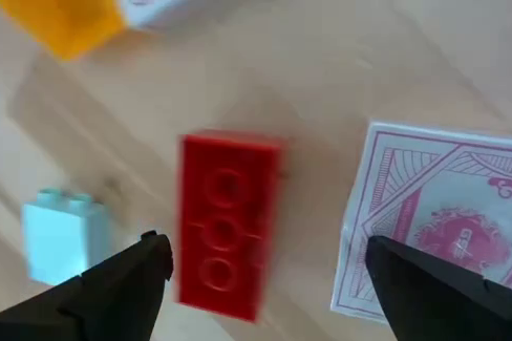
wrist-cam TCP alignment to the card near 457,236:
right 6.4 cm and up 0.1 cm
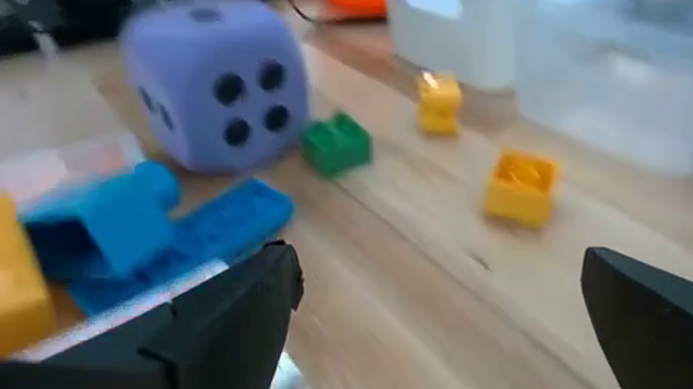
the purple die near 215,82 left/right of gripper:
left
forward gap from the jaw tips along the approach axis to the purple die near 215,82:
15.5 cm
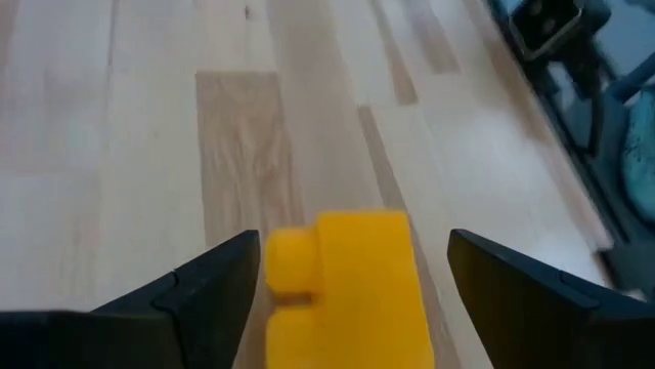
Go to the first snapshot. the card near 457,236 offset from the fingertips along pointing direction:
0.6 cm
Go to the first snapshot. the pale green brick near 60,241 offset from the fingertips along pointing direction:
3.0 cm
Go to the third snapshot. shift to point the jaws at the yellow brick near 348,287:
left 0.3 cm and down 1.8 cm
